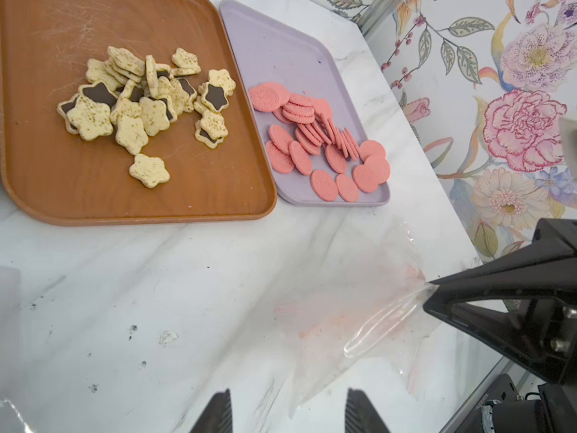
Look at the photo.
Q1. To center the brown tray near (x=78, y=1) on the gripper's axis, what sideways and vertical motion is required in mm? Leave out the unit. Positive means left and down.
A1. [205, -128]

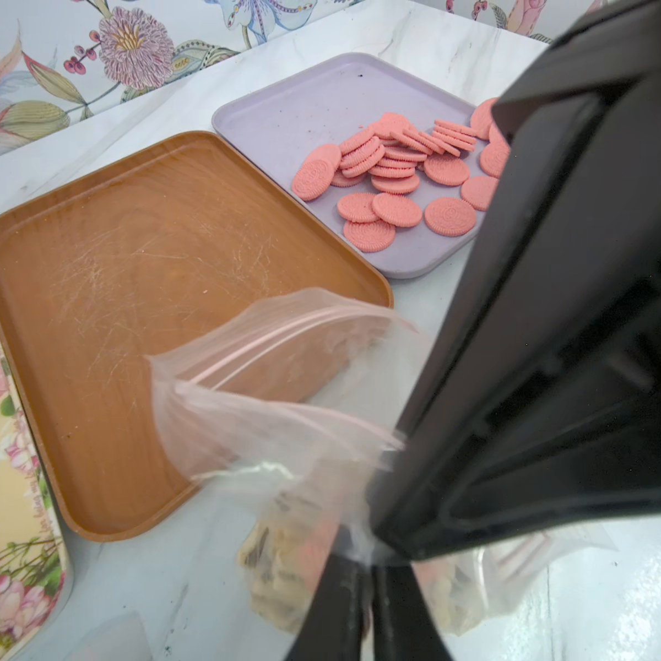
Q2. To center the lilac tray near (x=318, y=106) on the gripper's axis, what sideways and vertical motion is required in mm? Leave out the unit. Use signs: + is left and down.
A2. [59, -102]

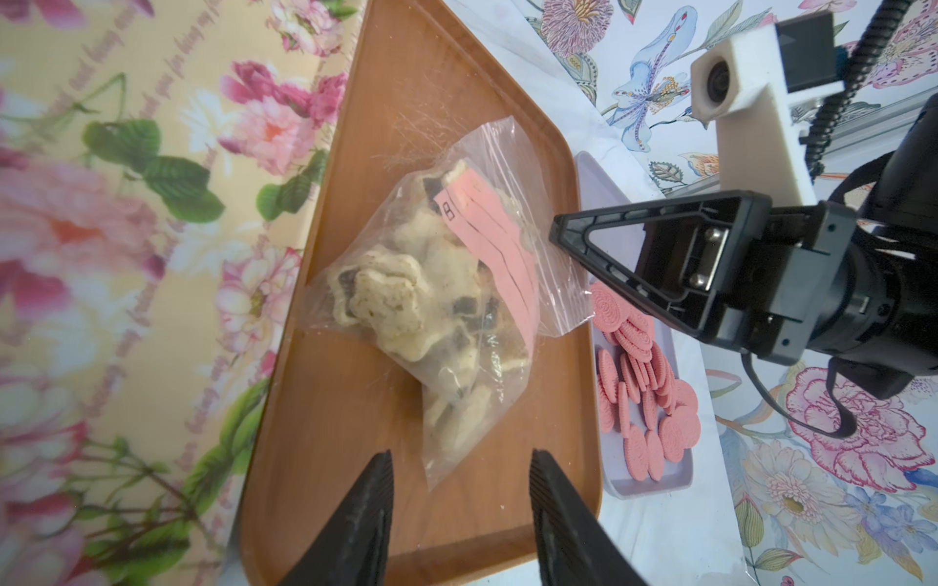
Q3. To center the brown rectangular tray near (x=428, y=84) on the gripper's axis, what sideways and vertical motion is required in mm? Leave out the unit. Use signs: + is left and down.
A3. [23, -101]

